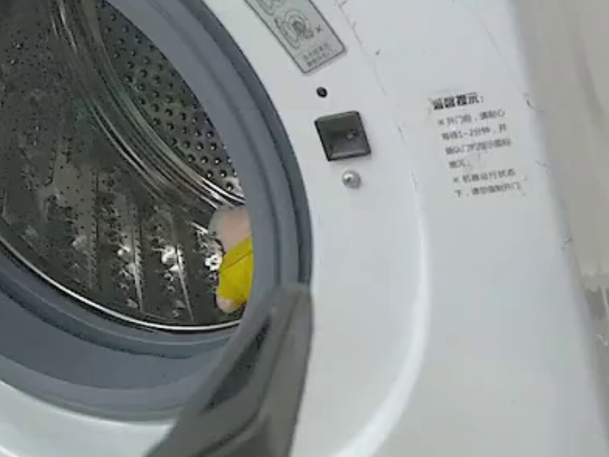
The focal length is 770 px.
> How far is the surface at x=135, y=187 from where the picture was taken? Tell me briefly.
Approximately 0.703 m.
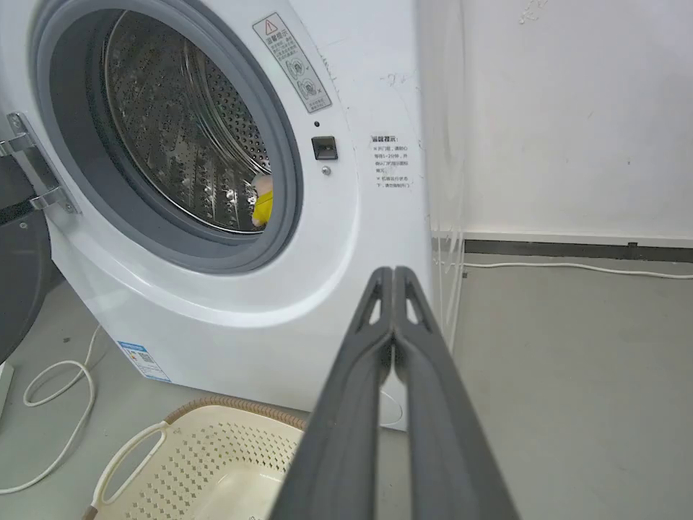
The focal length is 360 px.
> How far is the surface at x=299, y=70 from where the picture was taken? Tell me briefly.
Approximately 0.302 m.
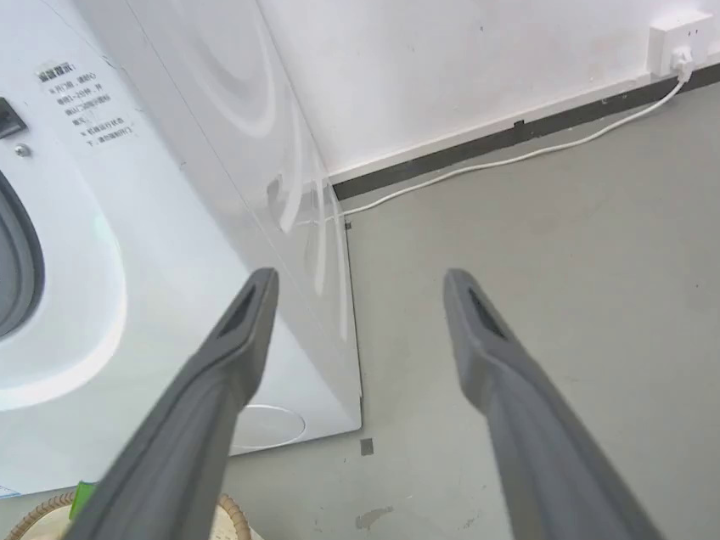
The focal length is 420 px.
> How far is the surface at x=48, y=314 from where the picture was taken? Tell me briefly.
Approximately 0.367 m.
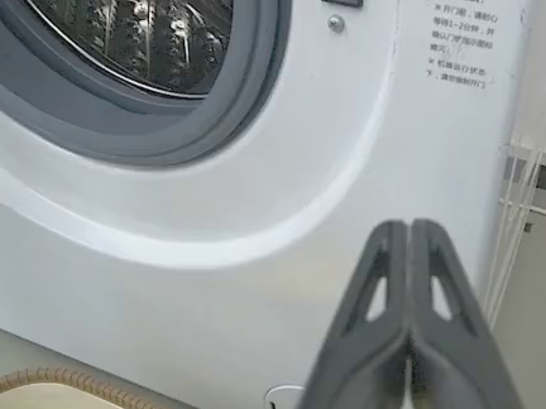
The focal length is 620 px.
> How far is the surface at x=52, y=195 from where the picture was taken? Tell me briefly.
Approximately 0.569 m.
